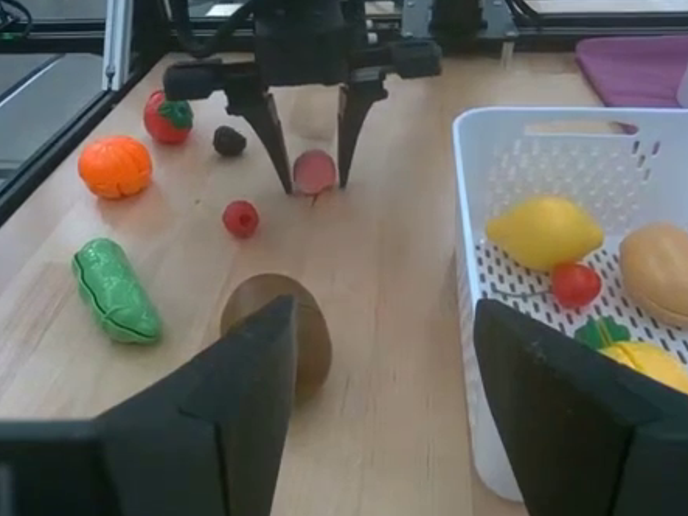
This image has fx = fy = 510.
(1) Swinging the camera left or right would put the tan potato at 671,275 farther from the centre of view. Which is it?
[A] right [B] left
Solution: B
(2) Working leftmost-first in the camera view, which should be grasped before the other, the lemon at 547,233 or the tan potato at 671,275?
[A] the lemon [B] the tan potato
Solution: A
